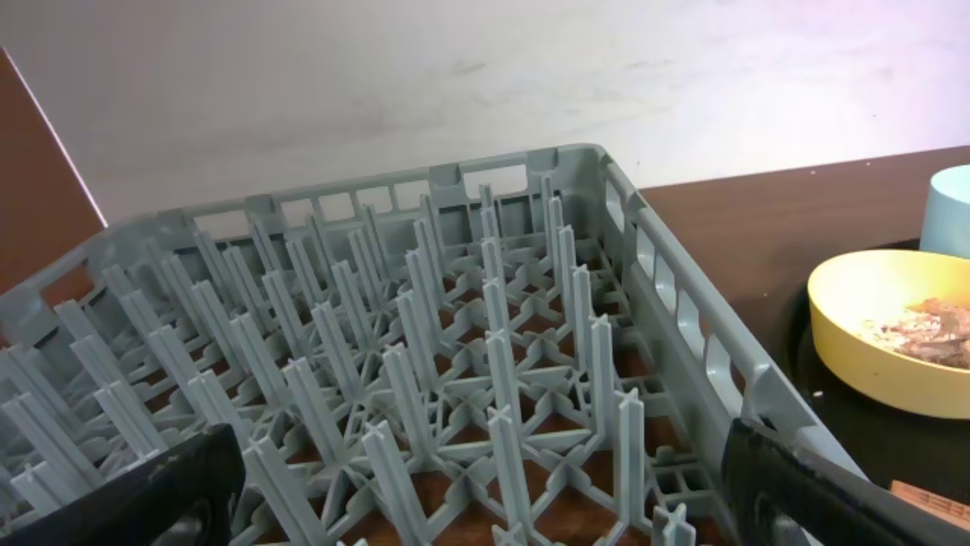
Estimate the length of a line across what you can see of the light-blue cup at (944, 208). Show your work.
Actual span ≈ 5.6 cm
Edge pixels: (944, 170), (944, 254)
Apparent span = 254 - 170 = 84 px
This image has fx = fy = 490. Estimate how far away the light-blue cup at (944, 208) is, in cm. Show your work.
Distance = focal length × actual span / apparent span = 490 × 5.6 / 84 = 32.7 cm
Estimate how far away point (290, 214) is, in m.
0.51
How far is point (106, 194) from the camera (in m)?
0.64
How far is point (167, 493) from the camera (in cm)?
7.3
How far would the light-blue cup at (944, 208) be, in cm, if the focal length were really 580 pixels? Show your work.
Distance = focal length × actual span / apparent span = 580 × 5.6 / 84 = 38.7 cm
